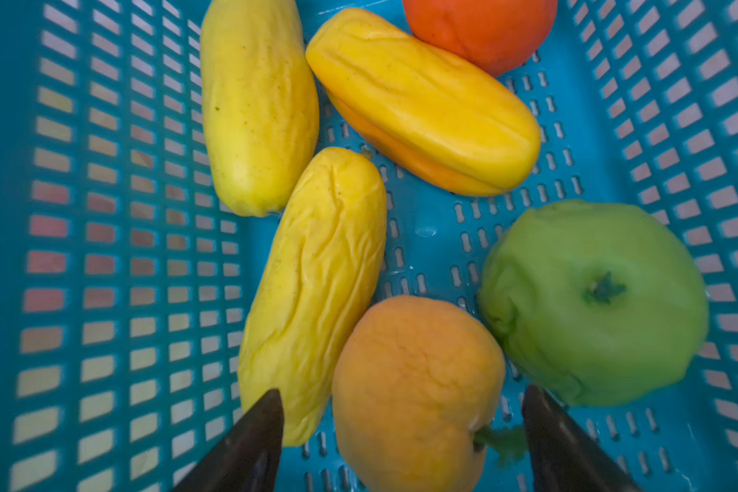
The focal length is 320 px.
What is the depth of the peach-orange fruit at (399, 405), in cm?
9.7
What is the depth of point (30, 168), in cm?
9.8
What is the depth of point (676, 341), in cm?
8.5
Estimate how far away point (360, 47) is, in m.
0.142
